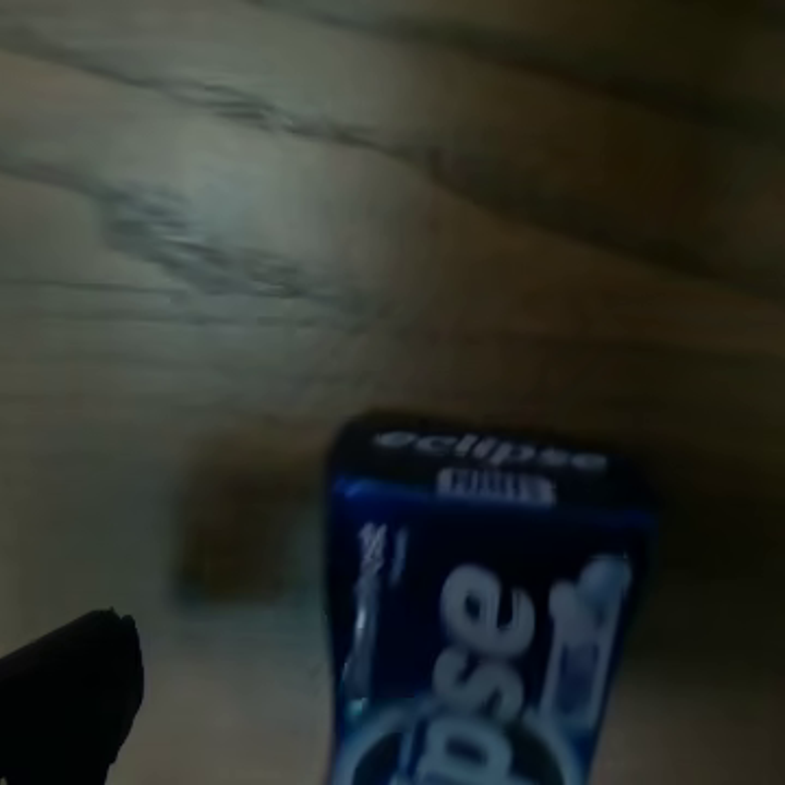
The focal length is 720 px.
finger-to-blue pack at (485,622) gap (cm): 1.7
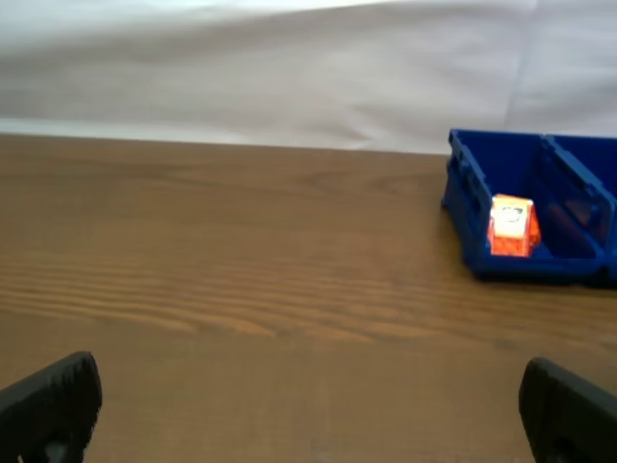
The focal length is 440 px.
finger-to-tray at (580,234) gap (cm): 35.9
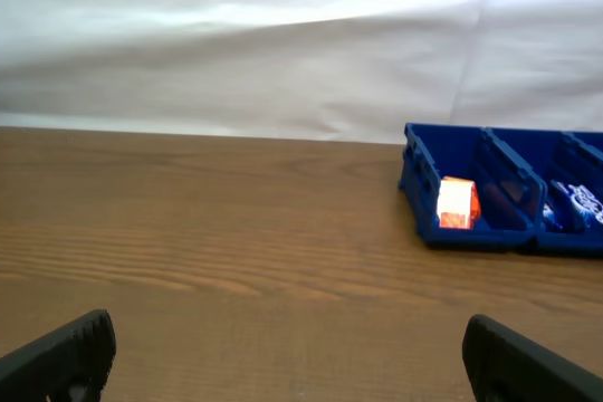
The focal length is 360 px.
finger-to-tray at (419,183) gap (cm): 34.1
